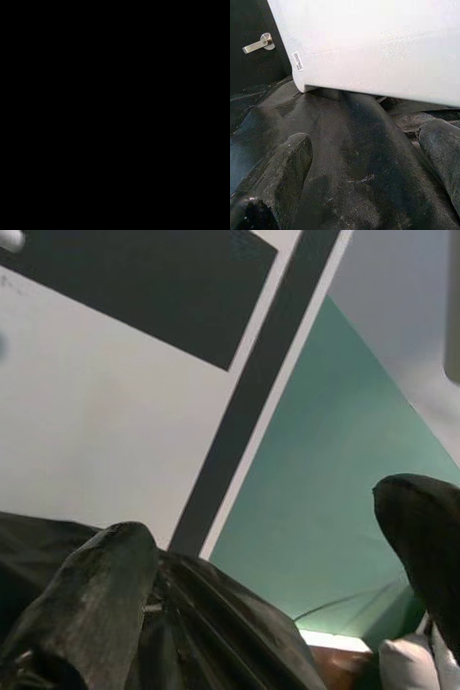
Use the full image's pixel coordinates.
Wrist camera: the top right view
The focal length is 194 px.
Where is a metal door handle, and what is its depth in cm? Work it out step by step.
Pixel: (257, 44)
Endpoints: (243, 50), (272, 40)
Apparent size = √((272 - 243)² + (50 - 40)²) = 31 px
True size ≈ 11.5 cm
Distance = focal length × true size / apparent size = 194 × 11.5 / 31 = 72.0 cm
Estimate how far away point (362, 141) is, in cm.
17.2
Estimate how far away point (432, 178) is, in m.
0.104
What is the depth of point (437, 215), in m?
0.087
